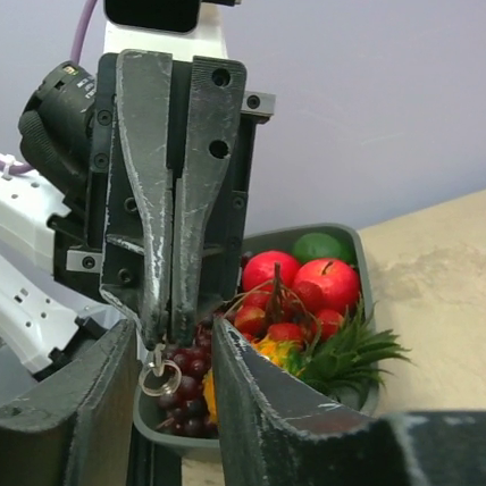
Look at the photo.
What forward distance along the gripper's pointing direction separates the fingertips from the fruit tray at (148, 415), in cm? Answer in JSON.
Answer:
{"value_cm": 11.1}
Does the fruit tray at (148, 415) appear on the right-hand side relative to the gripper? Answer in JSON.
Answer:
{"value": false}
